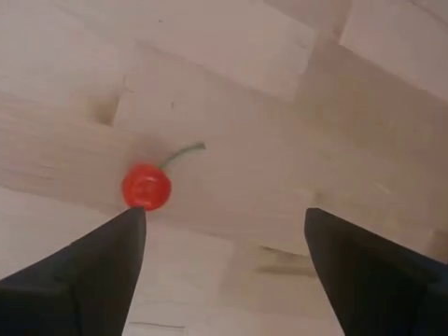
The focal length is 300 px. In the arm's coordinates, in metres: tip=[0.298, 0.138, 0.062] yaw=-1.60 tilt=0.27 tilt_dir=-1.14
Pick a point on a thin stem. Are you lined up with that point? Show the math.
Thin stem: at (198, 146)
Where the gripper would land: (190, 169)
Error right in the picture: about 0.005 m
Error up in the picture: about 0.014 m
Picture right, in the arm's axes = (cos(yaw), sin(yaw)) = (cos(-1.60), sin(-1.60)) = (-0.029, -1.000)
Picture up, in the arm's axes = (-sin(yaw), cos(yaw)) = (1.000, -0.029)
Move = error right * picture right + error up * picture up = 0.005 * (-0.029, -1.000) + 0.014 * (1.000, -0.029) = (0.014, -0.005) m
New position = tip + move = (0.298, 0.138) + (0.014, -0.005) = (0.312, 0.133) m
Length of the move = sqrt(0.014^2 + (-0.005)^2) = 0.015 m
Lined up (within 0.02 m)? 0.015 < 0.02, so yes
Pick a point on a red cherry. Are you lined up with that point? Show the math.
Red cherry: at (146, 182)
Where the gripper would land: (190, 169)
Error right in the picture: about -0.028 m
Error up in the picture: about -0.002 m
Picture right, in the arm's axes = (cos(yaw), sin(yaw)) = (cos(-1.60), sin(-1.60)) = (-0.029, -1.000)
Picture up, in the arm's axes = (-sin(yaw), cos(yaw)) = (1.000, -0.029)
Move = error right * picture right + error up * picture up = -0.028 * (-0.029, -1.000) + (-0.002) * (1.000, -0.029) = (-0.001, 0.028) m
New position = tip + move = (0.298, 0.138) + (-0.001, 0.028) = (0.297, 0.166) m
Length of the move = sqrt((-0.001)^2 + 0.028^2) = 0.028 m
Lined up (within 0.02 m)? 0.028 >= 0.02, so no
